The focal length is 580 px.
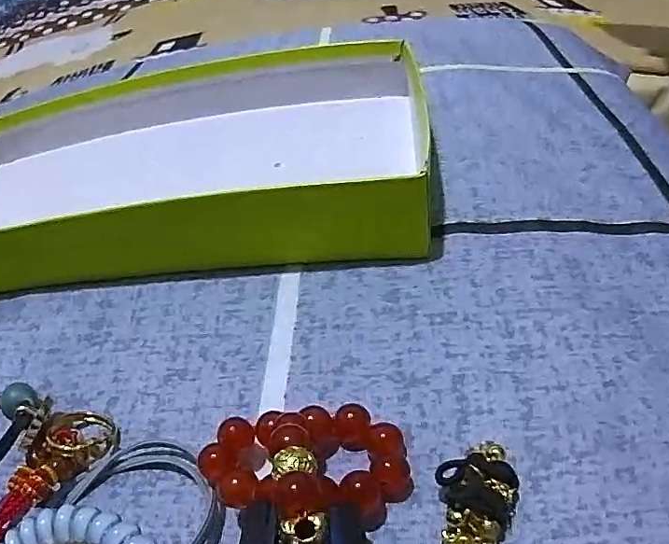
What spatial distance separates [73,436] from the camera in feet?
0.49

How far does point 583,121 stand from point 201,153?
0.20m

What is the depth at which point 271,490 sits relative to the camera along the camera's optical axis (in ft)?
0.38

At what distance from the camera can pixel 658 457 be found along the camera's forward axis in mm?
128

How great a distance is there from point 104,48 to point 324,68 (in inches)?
26.28

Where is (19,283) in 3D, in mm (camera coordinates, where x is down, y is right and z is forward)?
(0, -131, 215)

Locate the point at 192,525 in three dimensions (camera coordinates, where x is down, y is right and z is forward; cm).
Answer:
(6.3, -3.5, 13.1)

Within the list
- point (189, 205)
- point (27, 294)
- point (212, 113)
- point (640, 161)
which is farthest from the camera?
point (212, 113)

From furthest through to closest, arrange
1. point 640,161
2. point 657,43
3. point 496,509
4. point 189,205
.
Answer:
point 657,43 > point 640,161 > point 189,205 > point 496,509

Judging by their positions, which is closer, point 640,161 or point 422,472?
point 422,472

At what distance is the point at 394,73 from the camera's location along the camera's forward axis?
30.0 centimetres

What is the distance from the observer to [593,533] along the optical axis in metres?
0.12

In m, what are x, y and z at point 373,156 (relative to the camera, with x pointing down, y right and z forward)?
(-0.053, 0.018, 0.258)

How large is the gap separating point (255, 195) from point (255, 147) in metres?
0.10

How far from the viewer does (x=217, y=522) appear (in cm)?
13.0

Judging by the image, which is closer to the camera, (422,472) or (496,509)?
(496,509)

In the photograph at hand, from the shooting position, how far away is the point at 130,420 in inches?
6.25

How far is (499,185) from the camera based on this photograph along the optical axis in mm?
228

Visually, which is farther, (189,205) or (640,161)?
(640,161)

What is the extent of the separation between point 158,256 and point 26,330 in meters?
0.06

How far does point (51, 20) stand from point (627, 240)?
1.31 meters

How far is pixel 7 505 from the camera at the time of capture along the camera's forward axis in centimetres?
13.3

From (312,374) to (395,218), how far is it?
0.193ft
